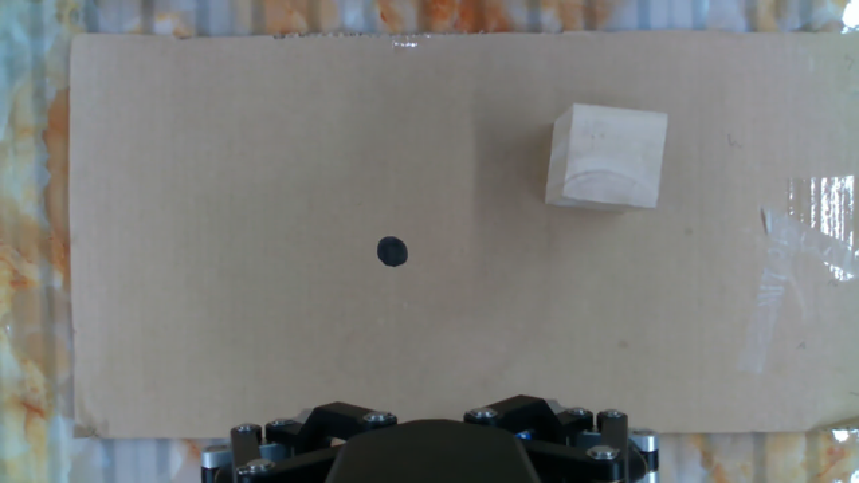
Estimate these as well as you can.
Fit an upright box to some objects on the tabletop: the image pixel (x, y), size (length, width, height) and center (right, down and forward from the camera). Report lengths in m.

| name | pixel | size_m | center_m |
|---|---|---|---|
| wooden block | [603, 157] | [0.063, 0.063, 0.063] | [0.113, -0.052, 0.410] |

